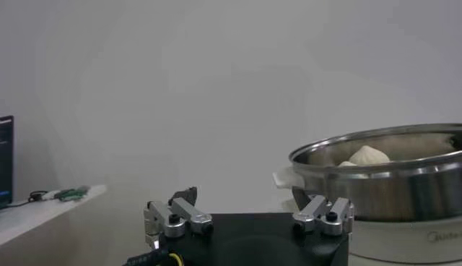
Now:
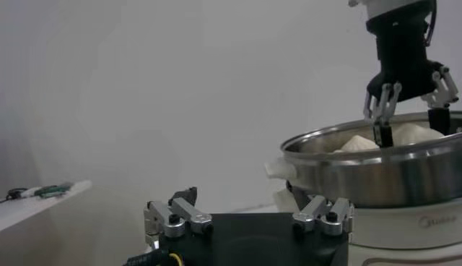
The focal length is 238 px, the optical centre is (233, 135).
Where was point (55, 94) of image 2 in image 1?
[73, 101]
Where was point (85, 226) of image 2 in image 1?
[99, 229]
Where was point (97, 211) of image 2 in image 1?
[110, 214]
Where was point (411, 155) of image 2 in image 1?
[420, 170]
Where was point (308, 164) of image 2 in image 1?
[316, 176]
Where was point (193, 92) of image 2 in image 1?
[205, 100]
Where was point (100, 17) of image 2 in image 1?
[117, 29]
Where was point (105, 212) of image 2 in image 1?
[118, 216]
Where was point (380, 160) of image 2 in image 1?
[388, 174]
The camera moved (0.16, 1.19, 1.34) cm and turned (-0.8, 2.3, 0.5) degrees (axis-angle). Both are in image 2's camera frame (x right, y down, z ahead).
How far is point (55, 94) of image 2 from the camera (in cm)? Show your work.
Same point in image 1: (73, 101)
Lens distortion: small
Without the rotation = (73, 101) rotated by (0.8, -2.3, -0.5) degrees = (58, 98)
Disparity in y = 98 - 94 = 4 px, too small to triangulate
Estimated depth ~ 71.0 cm
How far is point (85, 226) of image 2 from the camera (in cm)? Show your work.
Same point in image 1: (99, 229)
Lens distortion: small
Without the rotation = (99, 229) rotated by (0.8, -2.3, -0.5) degrees = (88, 229)
Disparity in x = 88 - 85 = 3 px, too small to triangulate
Estimated depth ~ 74.7 cm
